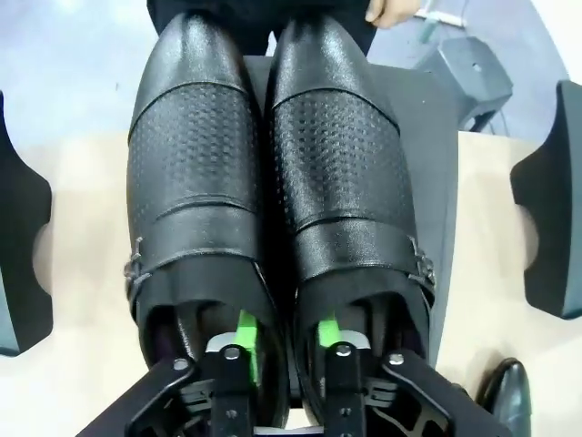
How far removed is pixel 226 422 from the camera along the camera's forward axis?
0.074m

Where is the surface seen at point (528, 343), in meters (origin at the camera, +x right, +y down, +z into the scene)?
(0.283, 0.142, 0.300)

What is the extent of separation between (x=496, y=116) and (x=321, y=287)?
5.552 feet

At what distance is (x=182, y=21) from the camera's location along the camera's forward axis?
0.608 feet

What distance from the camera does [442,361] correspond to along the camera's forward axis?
29.2cm

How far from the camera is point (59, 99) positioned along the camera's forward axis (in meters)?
1.195

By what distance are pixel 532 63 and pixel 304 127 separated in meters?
1.816

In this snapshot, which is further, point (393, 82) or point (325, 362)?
point (393, 82)

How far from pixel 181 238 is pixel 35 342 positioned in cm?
25.4

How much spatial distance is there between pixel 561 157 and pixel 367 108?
0.814ft

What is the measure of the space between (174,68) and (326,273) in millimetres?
139

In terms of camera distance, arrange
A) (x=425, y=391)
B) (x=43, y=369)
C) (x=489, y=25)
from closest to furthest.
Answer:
(x=425, y=391), (x=43, y=369), (x=489, y=25)

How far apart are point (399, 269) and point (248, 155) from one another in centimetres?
8.8

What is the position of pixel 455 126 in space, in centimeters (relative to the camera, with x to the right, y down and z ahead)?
(12.3, -7.3, 21.7)

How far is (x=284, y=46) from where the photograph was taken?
18.7 centimetres

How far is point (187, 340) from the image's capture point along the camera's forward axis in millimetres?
134

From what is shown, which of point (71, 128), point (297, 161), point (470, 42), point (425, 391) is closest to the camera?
point (425, 391)

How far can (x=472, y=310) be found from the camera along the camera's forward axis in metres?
0.304

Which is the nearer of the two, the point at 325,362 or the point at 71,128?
the point at 325,362

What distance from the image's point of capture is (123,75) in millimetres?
1231

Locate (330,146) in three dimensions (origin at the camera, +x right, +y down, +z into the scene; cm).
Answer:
(1.9, -3.7, 15.4)

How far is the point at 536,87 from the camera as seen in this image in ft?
4.120
